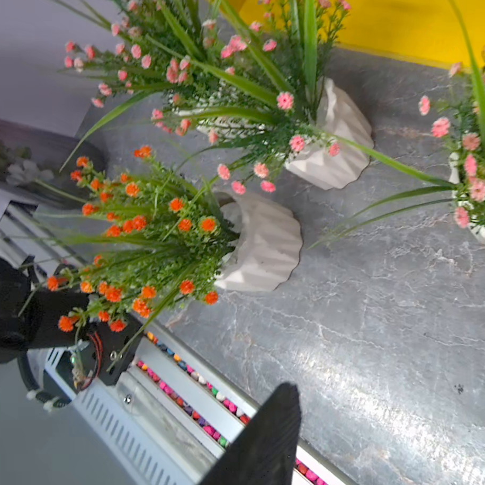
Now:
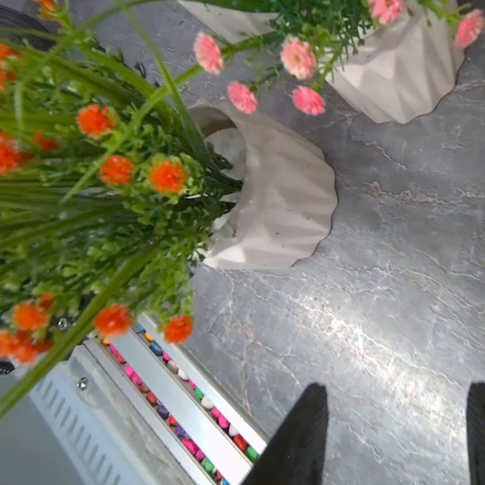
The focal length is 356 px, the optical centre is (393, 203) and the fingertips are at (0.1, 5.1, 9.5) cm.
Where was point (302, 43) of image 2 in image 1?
[262, 164]
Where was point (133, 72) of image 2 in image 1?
[188, 186]
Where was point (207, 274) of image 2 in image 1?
[218, 304]
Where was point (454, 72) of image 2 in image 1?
[366, 155]
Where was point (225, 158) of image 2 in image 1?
[229, 220]
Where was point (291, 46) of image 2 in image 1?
[257, 165]
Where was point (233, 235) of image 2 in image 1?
[235, 263]
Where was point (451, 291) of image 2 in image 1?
[374, 289]
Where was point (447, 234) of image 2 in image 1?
[369, 254]
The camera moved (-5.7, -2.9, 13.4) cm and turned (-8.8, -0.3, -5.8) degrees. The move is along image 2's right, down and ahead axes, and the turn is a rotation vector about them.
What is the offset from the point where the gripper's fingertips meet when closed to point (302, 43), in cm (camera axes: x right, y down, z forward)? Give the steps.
Match in image 1: (262, 164)
Lens distortion: small, but non-square pixels can throw off triangulation
Depth by eye: about 10.4 cm
Right of the camera: about -2.7 cm
Down from the camera: about -4.3 cm
From the fingertips = (right, down, depth) - fingertips = (-2.7, -4.3, 10.4) - (0.1, 5.1, 9.5) = (-2.8, -9.4, 0.9) cm
If I closed now, would that point be between the fingertips? no
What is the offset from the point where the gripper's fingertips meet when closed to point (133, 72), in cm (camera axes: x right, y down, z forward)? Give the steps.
Match in image 1: (188, 186)
Lens distortion: small
With the camera's turn undone = (188, 186) rotated by (8.8, 0.3, 5.8) degrees = (191, 109)
Shift in x = 191 - 133 = 58 px
Pixels from centre = 191 - 393 = -202 px
Depth = (focal length * move right - pixels from centre * move ahead) / shift = (356 * (-5.7) - (-202) * 13.4) / 58 = (-2029.2 - (-2706.8)) / 58 = 677.6 / 58 = 11.7 cm
Right of the camera: about -8.6 cm
Down from the camera: about -4.0 cm
From the fingertips = (right, down, depth) - fingertips = (-8.6, -4.0, 11.7) - (0.1, 5.1, 9.5) = (-8.7, -9.1, 2.2) cm
If I closed now, would that point be between the fingertips? no
